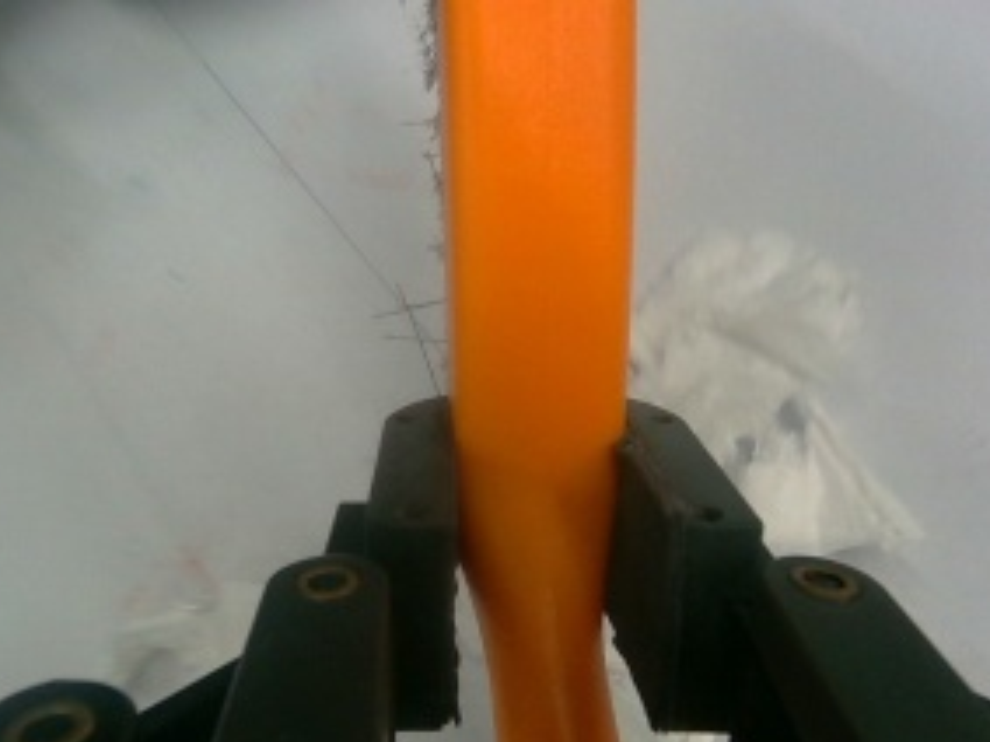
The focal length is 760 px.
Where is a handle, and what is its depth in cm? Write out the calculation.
Position in the image: (536, 348)
Edge pixels: (453, 420), (624, 420)
Span in the image = 624 - 453 = 171 px
Real span ≈ 2.1 cm
Distance = focal length · real span / span in the image = 760 · 2.1 / 171 = 9.3 cm
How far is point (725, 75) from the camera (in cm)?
21.7
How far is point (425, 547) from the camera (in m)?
0.075
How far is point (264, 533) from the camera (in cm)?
21.3
